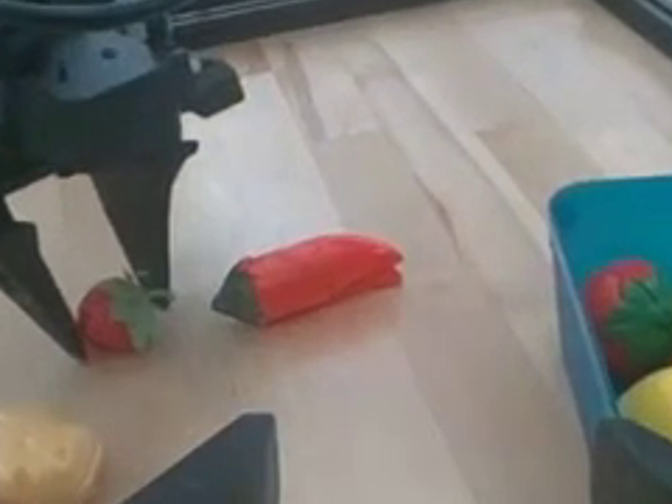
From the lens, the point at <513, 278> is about 42.3cm away.
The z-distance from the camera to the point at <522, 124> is 53.7cm.
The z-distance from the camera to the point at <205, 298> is 43.5cm.
